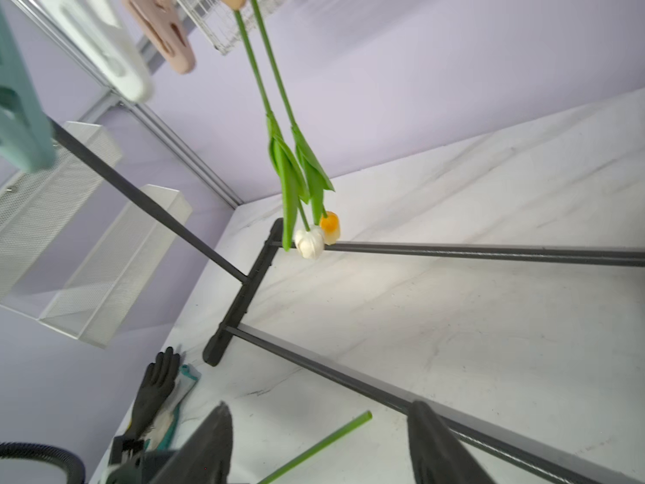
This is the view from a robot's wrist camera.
[INFO] hand-cam up/down offset from the tool axis to the pink clothespin at 173,36 (m; use signs: + is down): -0.12
[INFO] the pink clothespin at 173,36 distance to camera (m): 0.17
[INFO] hand lateral shift for the pink clothespin at 173,36 (m; positive means right): -0.09
